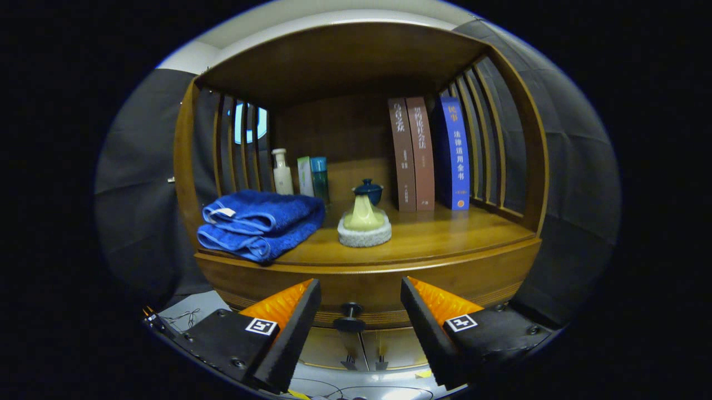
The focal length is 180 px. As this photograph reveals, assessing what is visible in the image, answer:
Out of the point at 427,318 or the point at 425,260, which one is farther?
the point at 425,260

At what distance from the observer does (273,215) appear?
0.700 feet

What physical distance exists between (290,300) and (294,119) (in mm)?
564

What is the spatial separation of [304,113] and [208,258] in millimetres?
509

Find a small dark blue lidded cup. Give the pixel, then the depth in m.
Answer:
(368, 190), 0.391 m

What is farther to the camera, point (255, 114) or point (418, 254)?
point (255, 114)

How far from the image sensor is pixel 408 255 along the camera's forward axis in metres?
0.189

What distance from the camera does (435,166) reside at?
0.398 meters

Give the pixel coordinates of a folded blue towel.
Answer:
(261, 222)

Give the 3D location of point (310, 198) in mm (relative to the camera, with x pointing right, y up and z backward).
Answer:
(-84, 18, -300)

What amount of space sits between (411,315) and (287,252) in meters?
0.177

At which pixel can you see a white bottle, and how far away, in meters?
(282, 172), 0.408 meters

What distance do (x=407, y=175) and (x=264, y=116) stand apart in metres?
0.499

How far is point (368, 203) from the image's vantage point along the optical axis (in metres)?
0.245

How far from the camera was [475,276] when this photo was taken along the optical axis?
16.7 centimetres

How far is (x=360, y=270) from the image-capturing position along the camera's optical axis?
17.8cm

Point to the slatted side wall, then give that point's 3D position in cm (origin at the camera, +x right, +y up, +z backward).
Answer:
(489,150), at (25.3, 12.8, -27.2)

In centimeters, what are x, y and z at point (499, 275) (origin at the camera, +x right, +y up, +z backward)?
(17.9, -10.1, -16.5)

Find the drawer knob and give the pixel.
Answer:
(350,318)

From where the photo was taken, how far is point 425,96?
1.423ft

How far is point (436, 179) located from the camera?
0.407 metres

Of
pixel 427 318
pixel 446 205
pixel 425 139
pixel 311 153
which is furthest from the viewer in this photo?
pixel 311 153
